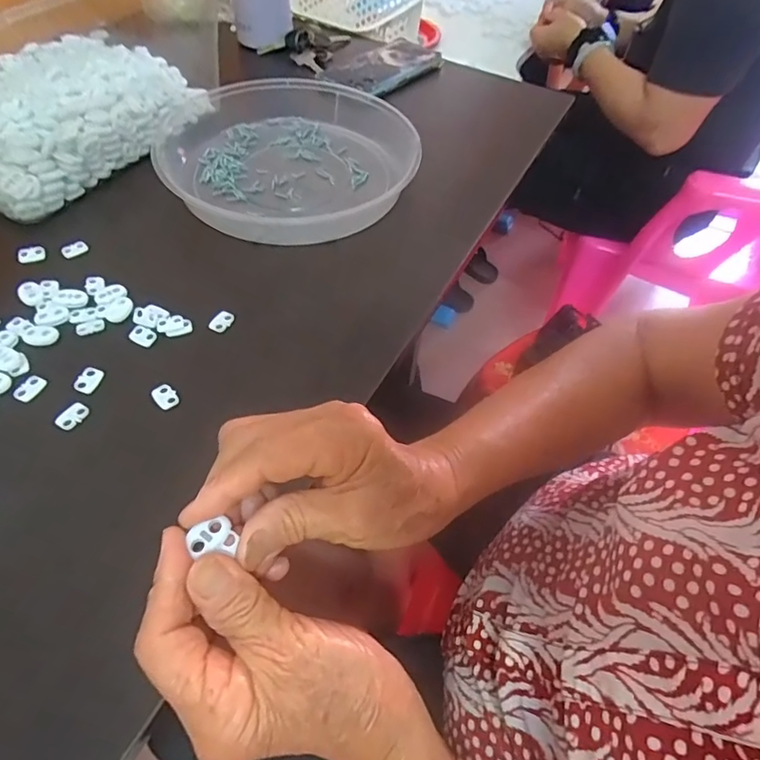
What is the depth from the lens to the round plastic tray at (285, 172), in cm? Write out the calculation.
Opposite edges: (150, 158), (421, 158)
Physical size parallel to the image plane ~ 25.5 cm
Size in the image = 421 - 150 = 271 px
Focal length ~ 510 px
Depth = focal length * physical size / size in the image = 510 * 25.5 / 271 = 48.0 cm
